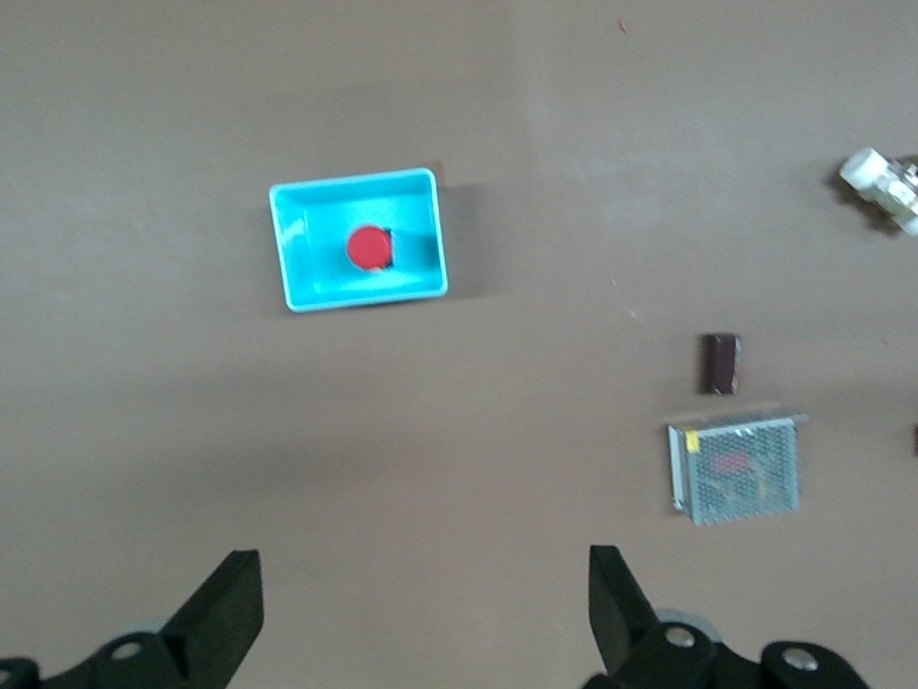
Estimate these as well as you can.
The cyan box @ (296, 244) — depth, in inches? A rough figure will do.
Around 20 inches.

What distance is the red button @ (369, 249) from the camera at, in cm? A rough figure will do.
It's 48 centimeters away.

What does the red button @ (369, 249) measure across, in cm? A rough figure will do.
4 centimeters

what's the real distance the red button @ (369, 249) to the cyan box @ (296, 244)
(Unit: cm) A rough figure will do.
Close to 9 centimeters.

